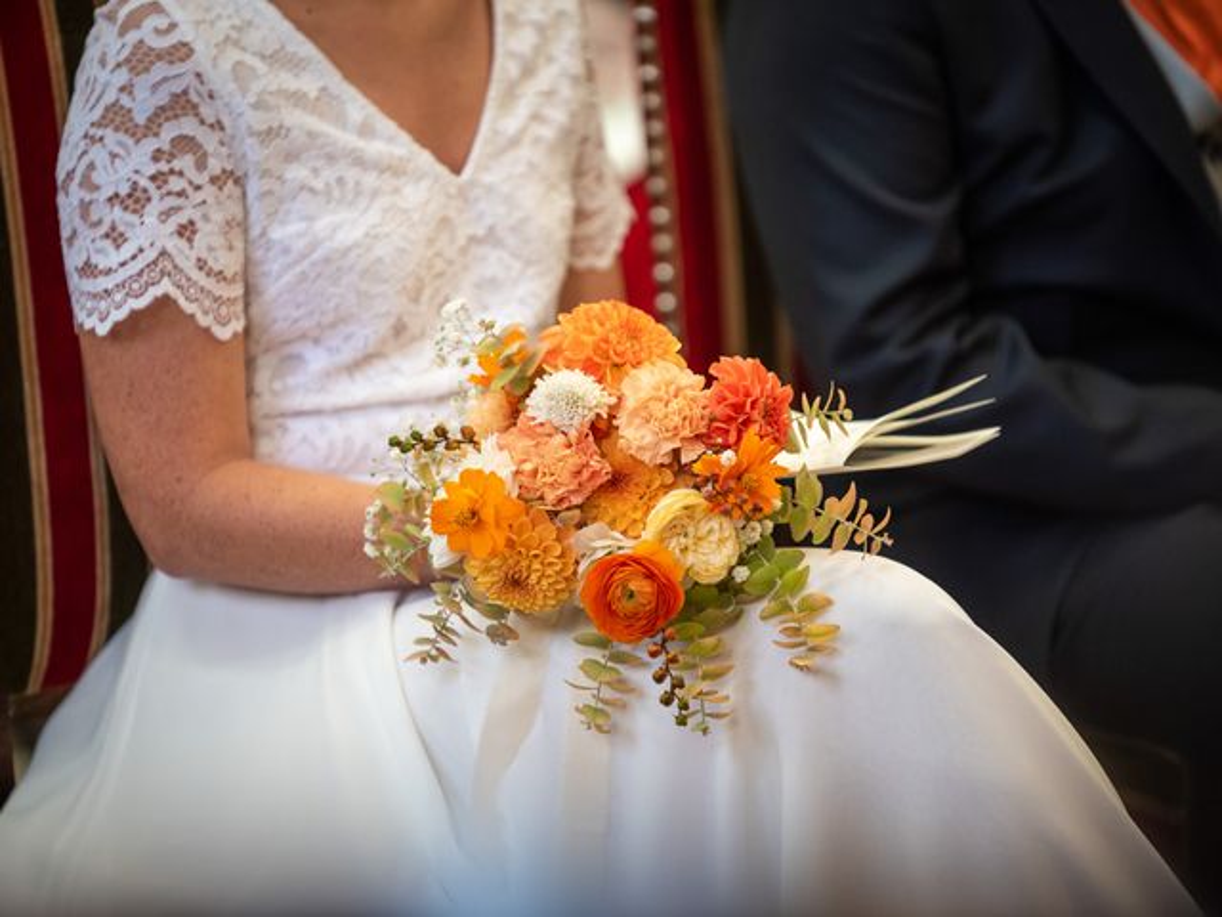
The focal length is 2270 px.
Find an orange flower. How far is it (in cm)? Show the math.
Pixel: (608, 342)
Endpoints: (541, 341), (678, 342)
Size in the image = sqrt((678 - 541)^2 + (342 - 341)^2) = 137 px
Actual size: about 9.4 cm
Depth = focal length * actual size / size in the image = 2270 * 9.4 / 137 = 155.8 cm
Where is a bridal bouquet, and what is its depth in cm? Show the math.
Pixel: (623, 503)
Endpoints: (394, 474), (886, 537)
Size in the image = sqrt((886 - 394)^2 + (537 - 474)^2) = 496 px
Actual size: about 33.5 cm
Depth = focal length * actual size / size in the image = 2270 * 33.5 / 496 = 153.3 cm
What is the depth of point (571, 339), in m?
1.554
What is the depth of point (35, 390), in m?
1.885
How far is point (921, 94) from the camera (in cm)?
201.8
